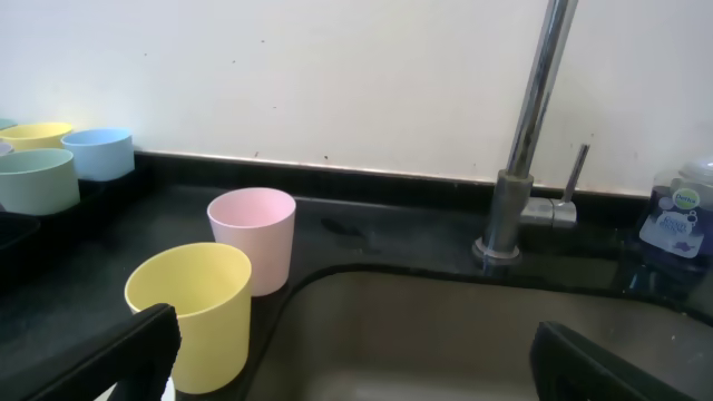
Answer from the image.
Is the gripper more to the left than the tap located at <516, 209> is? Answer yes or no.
Yes.

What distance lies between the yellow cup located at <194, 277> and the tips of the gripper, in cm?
My estimate: 22.2 cm.

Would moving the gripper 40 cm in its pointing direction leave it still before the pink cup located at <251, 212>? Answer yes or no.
No.

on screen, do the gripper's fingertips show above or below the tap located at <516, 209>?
The gripper's fingertips appear below the tap located at <516, 209> in the photo.

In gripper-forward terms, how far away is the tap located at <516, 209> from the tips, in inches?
Around 10.6 in forward.

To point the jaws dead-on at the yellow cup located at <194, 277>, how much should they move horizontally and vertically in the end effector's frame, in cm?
Move 12.7 cm left and 10.6 cm down.

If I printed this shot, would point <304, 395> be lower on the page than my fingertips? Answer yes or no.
Yes.

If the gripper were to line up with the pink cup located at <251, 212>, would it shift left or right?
That's left.

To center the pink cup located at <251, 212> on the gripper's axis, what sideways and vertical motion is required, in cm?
Move 10.8 cm left and 10.2 cm down.

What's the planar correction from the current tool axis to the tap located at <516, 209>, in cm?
It's 16.5 cm right and 11.2 cm down.

